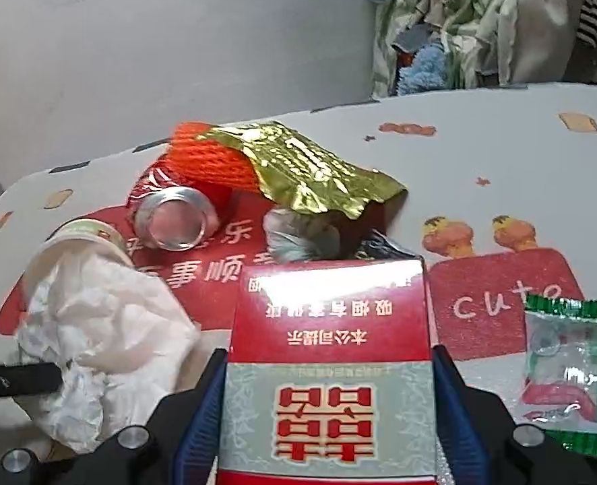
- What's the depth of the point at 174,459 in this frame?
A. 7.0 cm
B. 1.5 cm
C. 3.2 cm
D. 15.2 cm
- A.
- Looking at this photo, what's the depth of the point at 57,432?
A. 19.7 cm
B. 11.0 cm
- A.
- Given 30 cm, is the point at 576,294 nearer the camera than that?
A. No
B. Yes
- B.
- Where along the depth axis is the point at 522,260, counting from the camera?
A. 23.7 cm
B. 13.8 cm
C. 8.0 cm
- A.
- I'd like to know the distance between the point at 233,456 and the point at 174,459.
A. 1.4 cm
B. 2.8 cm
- B.
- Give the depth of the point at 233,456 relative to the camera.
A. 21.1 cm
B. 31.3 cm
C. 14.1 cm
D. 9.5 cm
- D.
